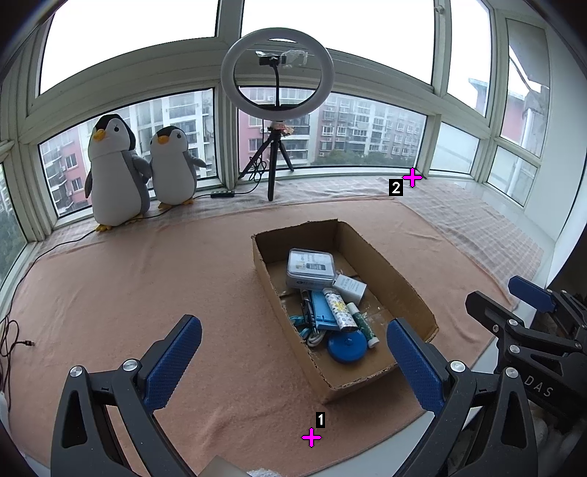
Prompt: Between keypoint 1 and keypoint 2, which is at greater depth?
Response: keypoint 2

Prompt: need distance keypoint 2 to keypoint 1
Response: about 105 cm

